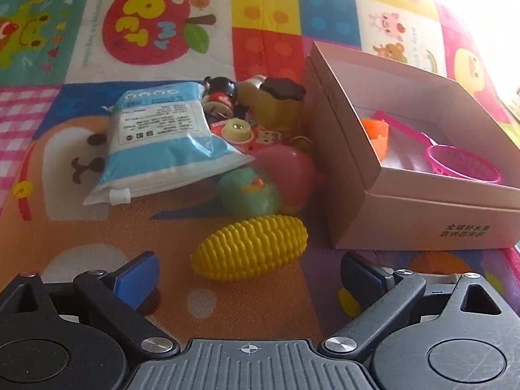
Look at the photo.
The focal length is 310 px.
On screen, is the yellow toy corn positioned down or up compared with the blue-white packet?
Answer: down
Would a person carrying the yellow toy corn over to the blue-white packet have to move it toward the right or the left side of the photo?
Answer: left
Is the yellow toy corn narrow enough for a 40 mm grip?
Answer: yes
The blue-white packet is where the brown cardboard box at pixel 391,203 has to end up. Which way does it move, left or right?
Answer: left
